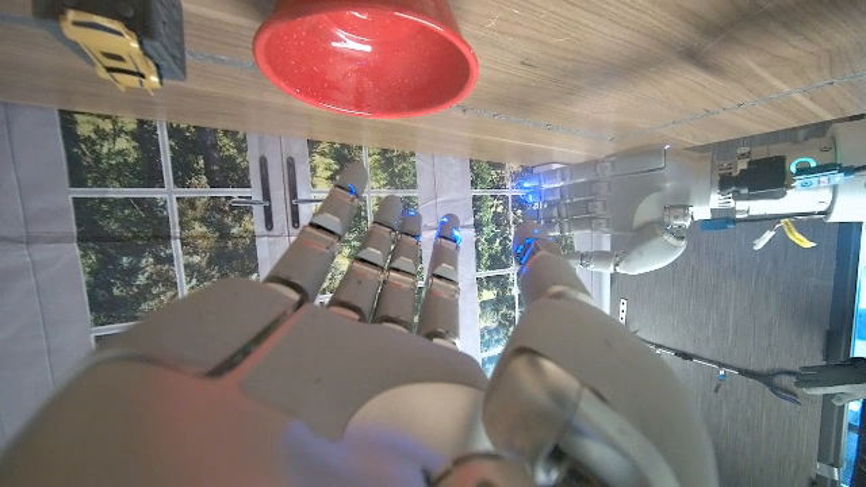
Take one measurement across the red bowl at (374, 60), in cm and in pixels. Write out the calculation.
Actual span ≈ 14.6 cm
Edge pixels: (256, 58), (475, 58)
Span in the image = 475 - 256 = 219 px
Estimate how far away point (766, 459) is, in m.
1.484
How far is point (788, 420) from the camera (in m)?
1.388
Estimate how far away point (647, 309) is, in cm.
195.8
